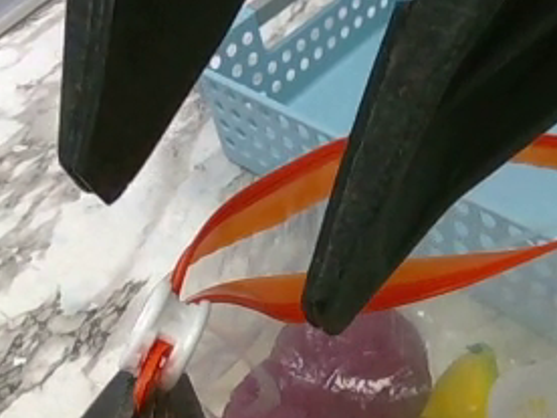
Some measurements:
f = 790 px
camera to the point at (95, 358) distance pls 44.6 cm.
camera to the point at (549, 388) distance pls 20.4 cm.
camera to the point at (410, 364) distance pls 18.5 cm.
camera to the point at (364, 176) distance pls 10.6 cm.
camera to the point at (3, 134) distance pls 61.2 cm.
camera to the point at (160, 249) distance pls 50.1 cm.
